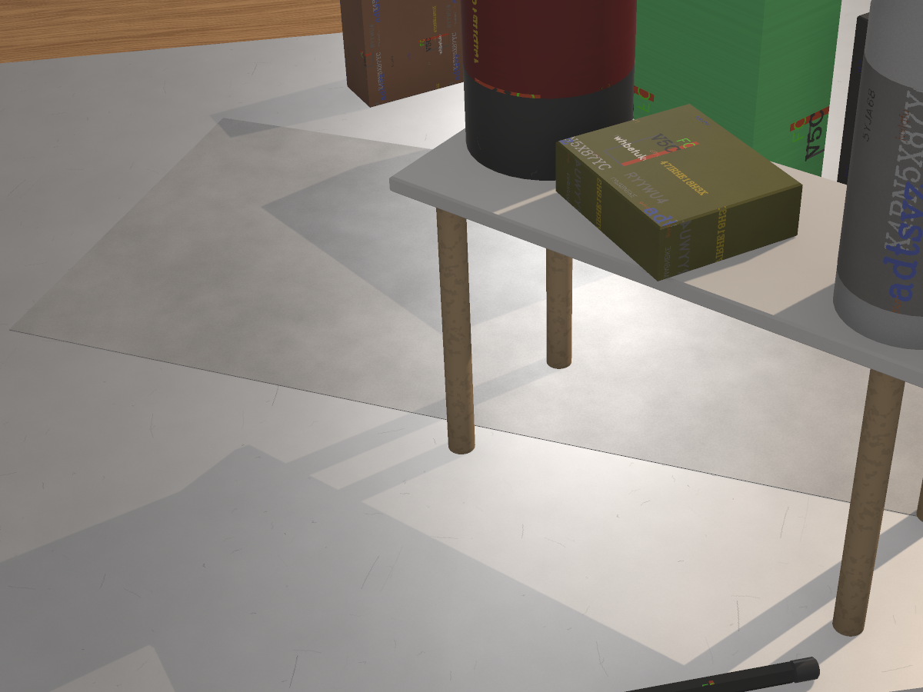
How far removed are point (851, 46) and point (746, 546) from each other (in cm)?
53.2

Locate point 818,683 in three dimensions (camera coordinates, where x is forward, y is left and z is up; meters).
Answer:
(0.647, -0.147, -0.139)

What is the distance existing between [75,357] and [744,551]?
0.375 meters

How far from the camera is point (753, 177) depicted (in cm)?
63.4

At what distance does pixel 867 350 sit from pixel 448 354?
0.222 m

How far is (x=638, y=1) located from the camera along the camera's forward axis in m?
0.930

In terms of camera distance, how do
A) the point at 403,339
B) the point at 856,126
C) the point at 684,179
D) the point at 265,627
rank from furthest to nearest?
the point at 403,339, the point at 265,627, the point at 684,179, the point at 856,126

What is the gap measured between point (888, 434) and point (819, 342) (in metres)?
0.046

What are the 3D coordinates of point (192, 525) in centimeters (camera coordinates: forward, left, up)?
(73.8, 12.6, -8.4)

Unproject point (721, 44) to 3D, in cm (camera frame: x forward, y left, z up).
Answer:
(88.9, -14.7, 17.1)

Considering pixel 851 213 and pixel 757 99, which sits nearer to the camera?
pixel 851 213

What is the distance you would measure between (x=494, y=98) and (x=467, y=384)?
0.145m

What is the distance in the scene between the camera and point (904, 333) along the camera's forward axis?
57.7 cm

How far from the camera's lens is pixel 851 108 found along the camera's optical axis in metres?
0.915

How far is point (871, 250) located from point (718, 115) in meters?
0.361

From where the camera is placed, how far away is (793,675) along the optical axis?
64.3 cm

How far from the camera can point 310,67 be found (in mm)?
1126

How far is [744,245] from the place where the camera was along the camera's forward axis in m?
0.633

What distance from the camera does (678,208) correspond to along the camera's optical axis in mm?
617

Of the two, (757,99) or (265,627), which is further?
(757,99)

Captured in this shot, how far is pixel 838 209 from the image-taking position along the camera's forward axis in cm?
66.1

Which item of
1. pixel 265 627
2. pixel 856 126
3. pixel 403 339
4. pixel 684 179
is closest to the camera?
pixel 856 126
